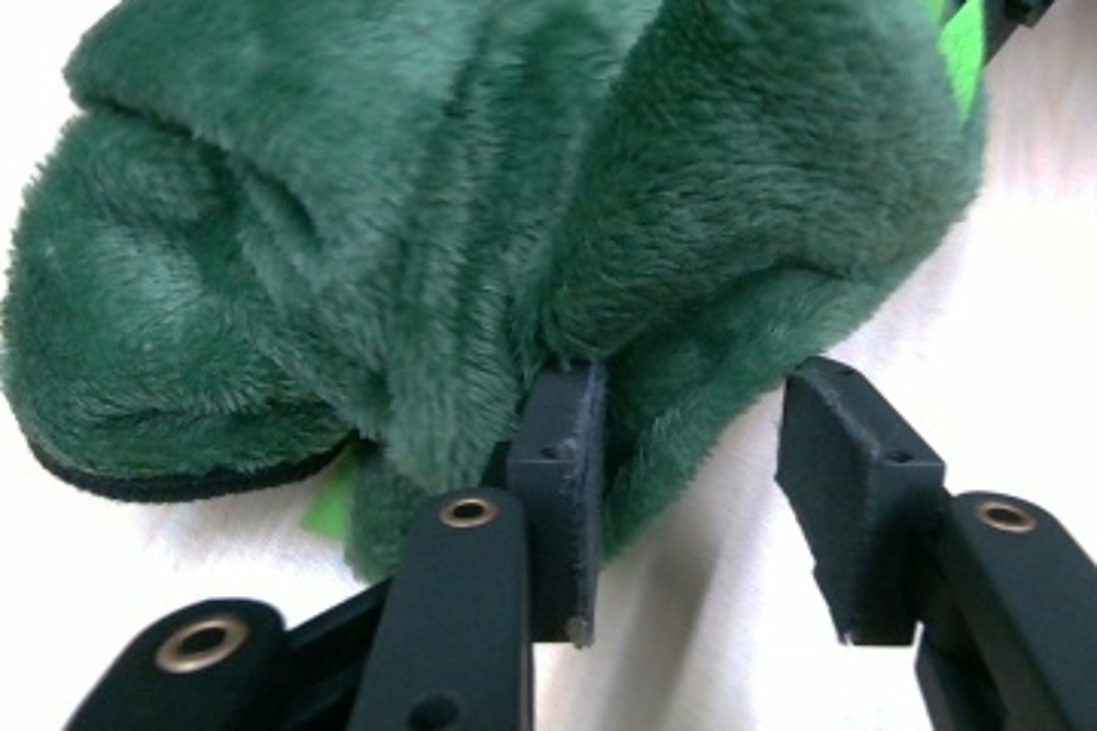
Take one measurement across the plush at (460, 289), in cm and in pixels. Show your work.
True size ≈ 13.3 cm
Endpoints: (10, 289), (894, 289)
Size in the image = 894 - 10 = 884 px
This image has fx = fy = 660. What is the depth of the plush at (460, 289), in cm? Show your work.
Distance = focal length × true size / size in the image = 660 × 13.3 / 884 = 9.9 cm
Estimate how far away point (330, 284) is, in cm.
10.7
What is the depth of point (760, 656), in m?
0.123
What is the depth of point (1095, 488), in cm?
14.2
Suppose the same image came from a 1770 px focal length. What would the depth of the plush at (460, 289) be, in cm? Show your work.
Distance = focal length × true size / size in the image = 1770 × 13.3 / 884 = 26.6 cm
